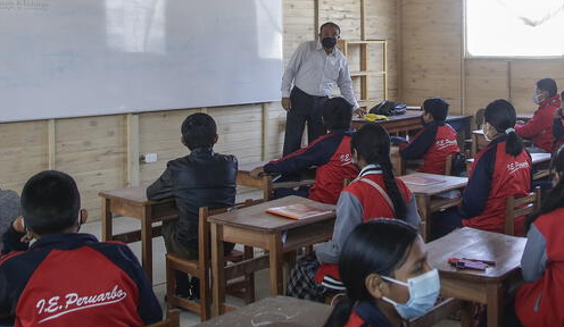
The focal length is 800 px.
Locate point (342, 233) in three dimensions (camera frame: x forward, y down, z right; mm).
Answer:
(3244, 283, 246)

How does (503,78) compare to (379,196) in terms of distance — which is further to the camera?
(503,78)

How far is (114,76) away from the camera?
6874mm

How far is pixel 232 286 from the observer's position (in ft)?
15.4

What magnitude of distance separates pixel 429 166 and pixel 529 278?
307cm

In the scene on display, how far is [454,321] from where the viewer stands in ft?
13.7

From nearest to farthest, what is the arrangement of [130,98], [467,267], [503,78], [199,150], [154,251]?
[467,267] < [199,150] < [154,251] < [130,98] < [503,78]

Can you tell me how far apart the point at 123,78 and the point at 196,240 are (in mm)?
3061

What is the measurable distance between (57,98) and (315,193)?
267 centimetres

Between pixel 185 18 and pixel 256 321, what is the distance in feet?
18.1

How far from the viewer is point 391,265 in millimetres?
1813

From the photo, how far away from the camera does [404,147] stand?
5.99m

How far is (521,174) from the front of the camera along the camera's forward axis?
13.9 feet

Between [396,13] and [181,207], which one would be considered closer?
[181,207]

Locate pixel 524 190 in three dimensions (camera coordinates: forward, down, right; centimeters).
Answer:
(427, 14, 130)

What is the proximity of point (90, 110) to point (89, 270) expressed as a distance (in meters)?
4.69

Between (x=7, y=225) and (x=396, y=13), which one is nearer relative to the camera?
(x=7, y=225)

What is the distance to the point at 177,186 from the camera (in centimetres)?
428

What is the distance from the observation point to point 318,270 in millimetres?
3498

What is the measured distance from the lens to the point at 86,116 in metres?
6.75

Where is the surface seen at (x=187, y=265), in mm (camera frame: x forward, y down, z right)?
(4221, 535, -499)

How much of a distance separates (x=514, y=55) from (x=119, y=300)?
25.3 ft

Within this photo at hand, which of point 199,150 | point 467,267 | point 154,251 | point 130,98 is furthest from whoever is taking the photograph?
point 130,98
